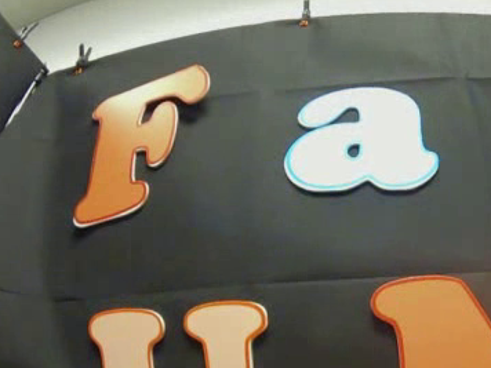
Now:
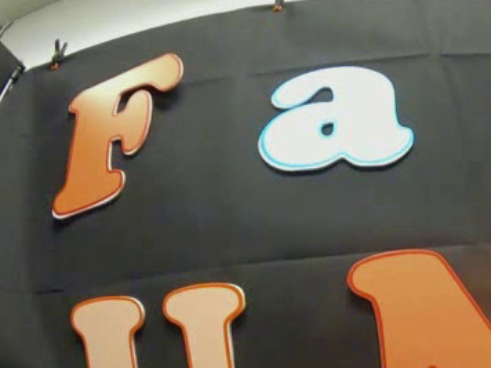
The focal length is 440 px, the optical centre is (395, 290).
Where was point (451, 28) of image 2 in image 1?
[477, 51]
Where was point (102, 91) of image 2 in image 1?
[127, 100]
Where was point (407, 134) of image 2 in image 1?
[432, 158]
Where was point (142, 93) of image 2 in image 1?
[168, 104]
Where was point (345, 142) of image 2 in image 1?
[371, 165]
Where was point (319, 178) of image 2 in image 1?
[344, 200]
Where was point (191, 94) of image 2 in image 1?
[216, 108]
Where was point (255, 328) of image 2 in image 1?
[276, 347]
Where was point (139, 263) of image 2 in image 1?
[161, 277]
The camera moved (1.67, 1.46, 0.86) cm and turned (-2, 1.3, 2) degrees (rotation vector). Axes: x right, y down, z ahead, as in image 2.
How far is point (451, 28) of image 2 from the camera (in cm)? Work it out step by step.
Match in image 1: (477, 51)
Lens distortion: too large to triangulate
Depth by eye ≈ 69.9 cm
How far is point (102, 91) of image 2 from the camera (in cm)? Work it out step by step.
Match in image 1: (127, 100)
Lens distortion: too large to triangulate
Depth by eye ≈ 65.8 cm
